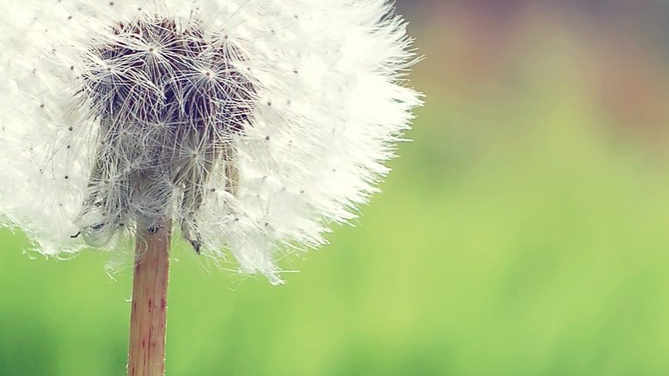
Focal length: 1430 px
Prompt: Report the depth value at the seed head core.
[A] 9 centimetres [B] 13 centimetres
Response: B

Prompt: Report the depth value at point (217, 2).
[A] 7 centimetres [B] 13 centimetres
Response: B

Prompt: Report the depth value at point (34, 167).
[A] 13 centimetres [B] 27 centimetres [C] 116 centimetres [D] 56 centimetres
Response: A

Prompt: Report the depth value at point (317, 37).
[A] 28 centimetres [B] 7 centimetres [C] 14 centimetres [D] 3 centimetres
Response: C

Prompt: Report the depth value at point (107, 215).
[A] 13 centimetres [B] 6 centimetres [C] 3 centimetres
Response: A

